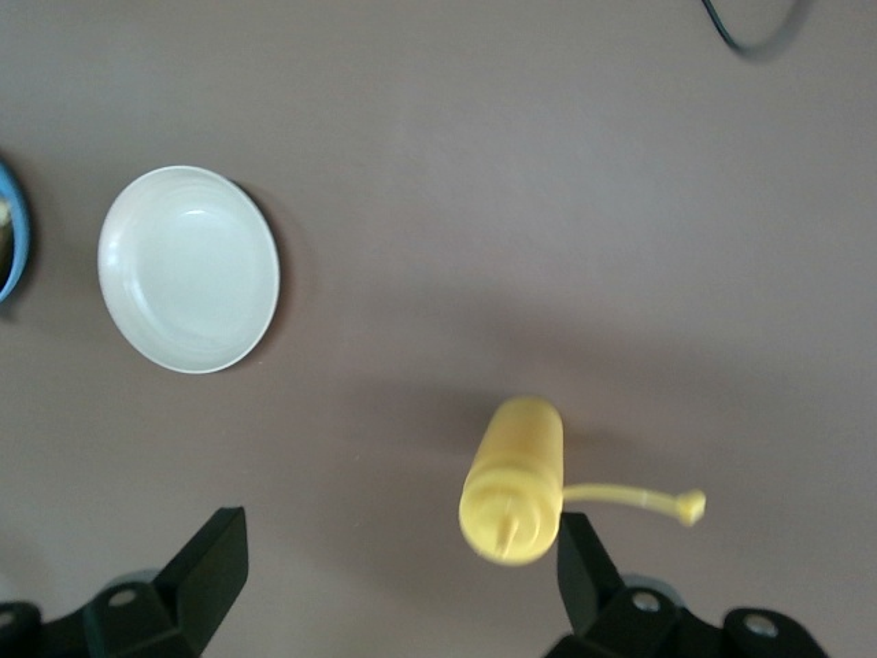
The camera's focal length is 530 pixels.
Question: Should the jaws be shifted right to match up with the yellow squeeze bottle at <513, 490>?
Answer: yes

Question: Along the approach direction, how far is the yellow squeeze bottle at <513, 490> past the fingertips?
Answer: 14.8 centimeters

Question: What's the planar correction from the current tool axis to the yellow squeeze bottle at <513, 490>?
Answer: 5.5 centimeters right and 5.3 centimeters down

